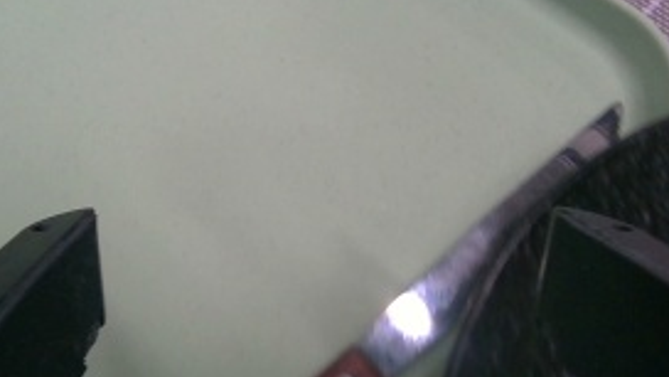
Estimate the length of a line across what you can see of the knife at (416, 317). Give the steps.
True span ≈ 1.6 cm
Edges: (397, 296), (439, 341)
Span in pixels = sqrt((439 - 397)^2 + (341 - 296)^2) = 62 px
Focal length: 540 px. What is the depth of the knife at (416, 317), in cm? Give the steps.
Distance from the camera = focal length * true span / span in pixels = 540 * 1.6 / 62 = 13.9 cm
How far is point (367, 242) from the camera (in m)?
0.157
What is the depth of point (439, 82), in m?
0.169
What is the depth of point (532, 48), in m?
0.169
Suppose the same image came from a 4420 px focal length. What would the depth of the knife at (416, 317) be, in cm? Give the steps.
Distance from the camera = focal length * true span / span in pixels = 4420 * 1.6 / 62 = 114.1 cm
